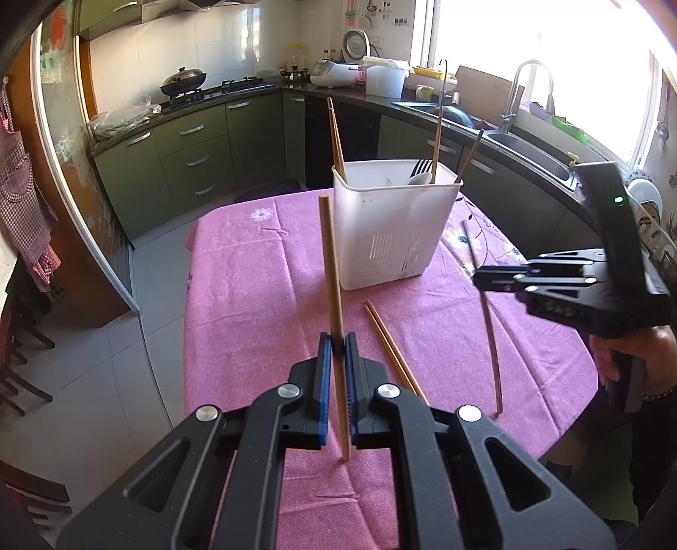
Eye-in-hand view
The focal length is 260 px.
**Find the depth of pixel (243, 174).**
Estimated at 165.4 centimeters.

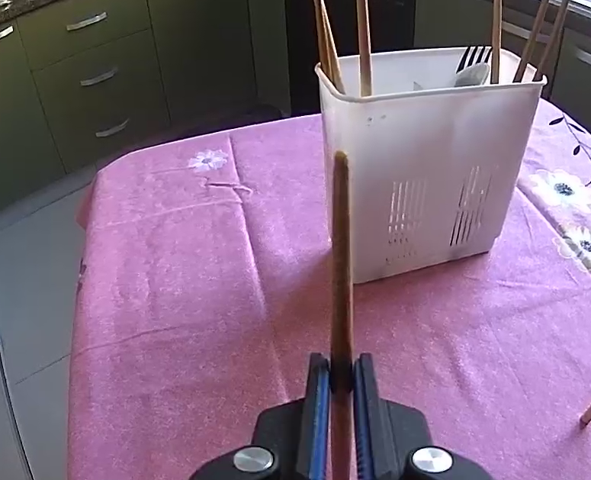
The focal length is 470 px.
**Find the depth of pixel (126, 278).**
Estimated at 37.7 centimeters.

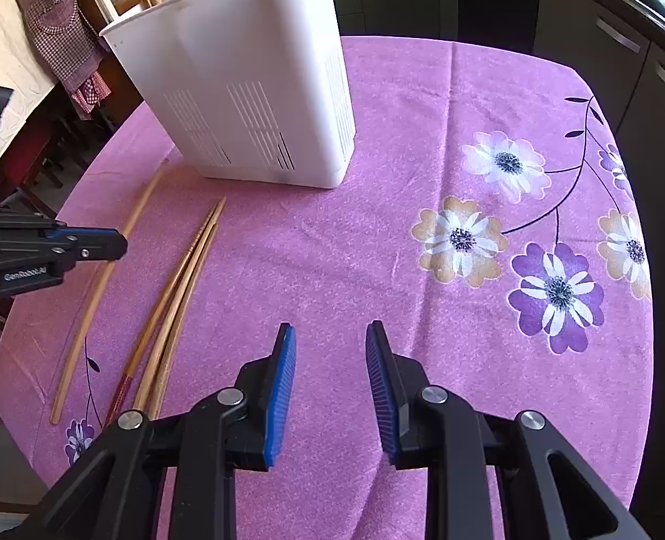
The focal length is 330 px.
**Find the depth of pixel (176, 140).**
Estimated at 22.1 centimeters.

